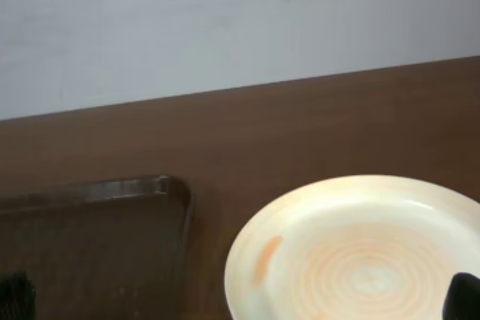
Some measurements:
- How far should you strafe to line up with the plate at pixel x=349, y=255? A rough figure will do.
- right by 3 inches
- Does reaching the smaller dark tray at pixel x=95, y=235 mean moving the hand left or right?
- left
- if the hand moves 4.6 inches straight ahead, does it still fall short of the plate at pixel x=349, y=255
(yes/no)
- yes
